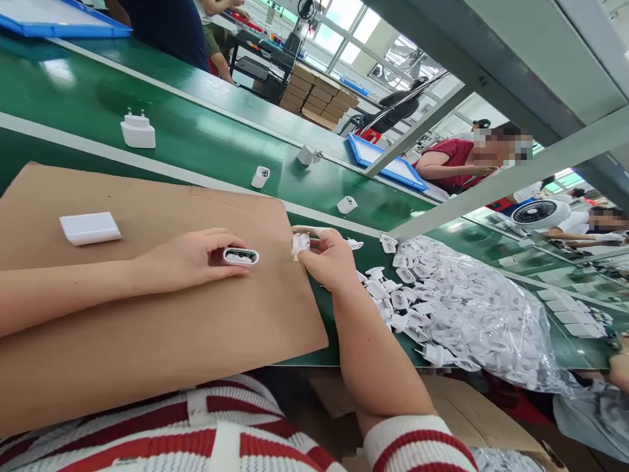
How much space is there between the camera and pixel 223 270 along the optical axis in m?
0.254

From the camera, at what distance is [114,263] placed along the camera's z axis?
0.181 m

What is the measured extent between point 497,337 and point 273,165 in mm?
721

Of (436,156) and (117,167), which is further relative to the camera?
(436,156)

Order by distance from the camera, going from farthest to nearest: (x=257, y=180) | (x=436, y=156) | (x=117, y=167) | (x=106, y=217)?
(x=436, y=156) → (x=257, y=180) → (x=117, y=167) → (x=106, y=217)

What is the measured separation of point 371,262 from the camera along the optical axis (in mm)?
531

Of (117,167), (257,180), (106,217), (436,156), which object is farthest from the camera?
(436,156)

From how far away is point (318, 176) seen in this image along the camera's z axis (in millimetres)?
697

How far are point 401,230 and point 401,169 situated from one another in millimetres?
856

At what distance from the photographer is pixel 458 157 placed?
1254 millimetres

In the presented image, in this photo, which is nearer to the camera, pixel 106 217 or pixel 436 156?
pixel 106 217

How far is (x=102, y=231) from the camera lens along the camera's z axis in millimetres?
224

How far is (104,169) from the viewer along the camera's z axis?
0.318m

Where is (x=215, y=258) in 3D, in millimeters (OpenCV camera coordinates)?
(-145, 43, 290)

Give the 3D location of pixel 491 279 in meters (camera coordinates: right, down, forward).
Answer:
(0.465, 0.153, 0.577)

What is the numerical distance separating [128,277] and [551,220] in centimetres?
220.4

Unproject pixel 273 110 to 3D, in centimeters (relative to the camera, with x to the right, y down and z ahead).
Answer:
(-17.9, -72.2, 88.4)

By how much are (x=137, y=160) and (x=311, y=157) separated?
1.517 ft

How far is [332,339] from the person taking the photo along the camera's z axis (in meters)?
0.304

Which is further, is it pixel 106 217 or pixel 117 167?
pixel 117 167

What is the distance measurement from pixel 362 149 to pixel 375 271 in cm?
82.9

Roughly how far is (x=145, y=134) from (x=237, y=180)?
19.2cm

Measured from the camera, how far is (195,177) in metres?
0.380
